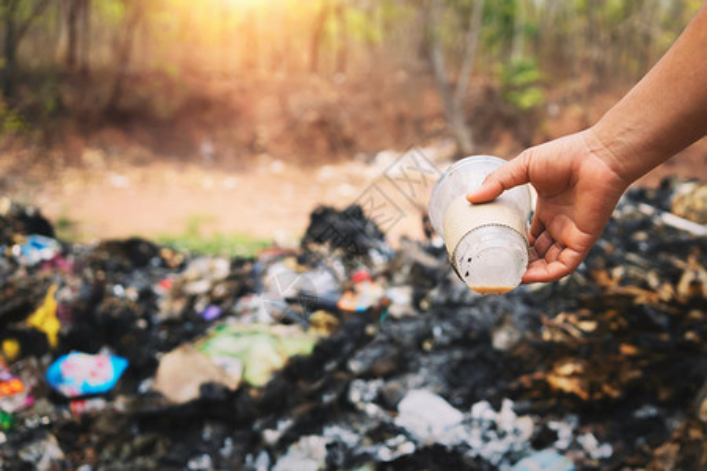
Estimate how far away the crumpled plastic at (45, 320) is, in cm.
225.0
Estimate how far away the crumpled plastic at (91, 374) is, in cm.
208.6
